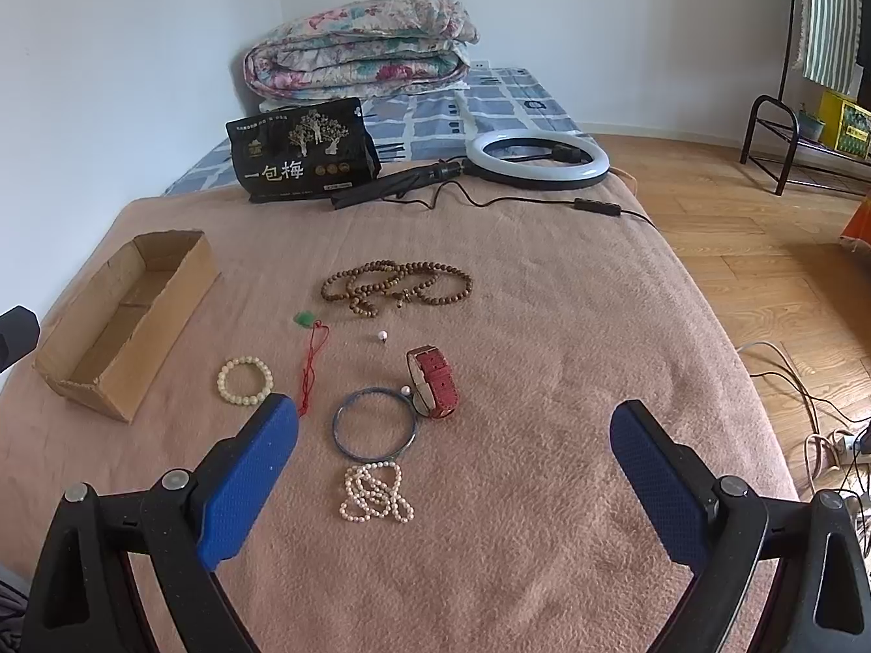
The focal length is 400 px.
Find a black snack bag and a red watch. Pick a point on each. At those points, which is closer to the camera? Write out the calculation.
Black snack bag: at (296, 152), depth ~ 56.5 cm
Red watch: at (434, 396), depth ~ 27.9 cm
Depths: 27.9 < 56.5
Answer: red watch
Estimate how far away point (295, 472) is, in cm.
27.0
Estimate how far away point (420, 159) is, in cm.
73.1
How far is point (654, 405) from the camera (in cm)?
30.2
